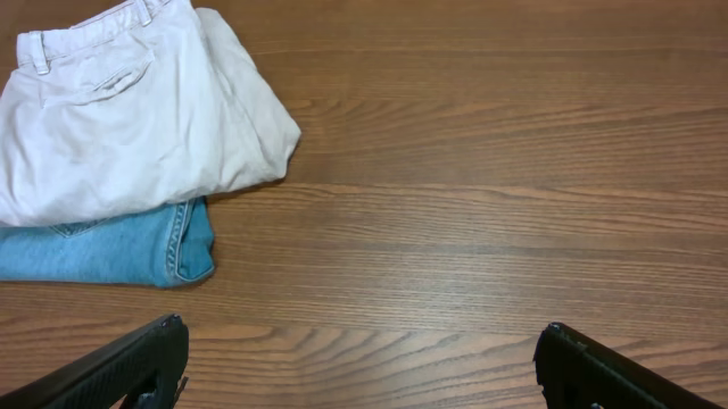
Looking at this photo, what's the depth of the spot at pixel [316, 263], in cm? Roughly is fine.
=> Looks like 39 cm.
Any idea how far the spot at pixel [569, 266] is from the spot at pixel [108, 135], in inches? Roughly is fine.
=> About 20 in, straight-line.
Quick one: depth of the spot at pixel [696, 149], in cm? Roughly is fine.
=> Depth: 44 cm.
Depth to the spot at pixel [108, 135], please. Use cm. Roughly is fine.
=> Close to 38 cm.
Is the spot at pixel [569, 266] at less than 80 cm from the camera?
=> Yes.
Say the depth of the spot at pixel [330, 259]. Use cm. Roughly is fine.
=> Somewhere near 39 cm.
